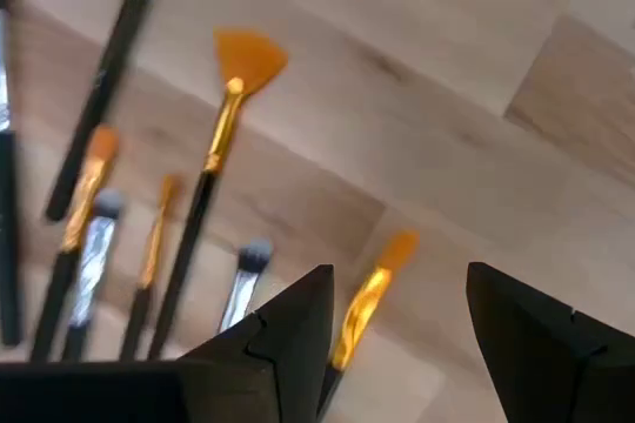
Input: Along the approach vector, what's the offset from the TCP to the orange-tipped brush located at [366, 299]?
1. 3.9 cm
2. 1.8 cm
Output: 2.
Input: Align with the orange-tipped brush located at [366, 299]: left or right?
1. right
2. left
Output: 2.
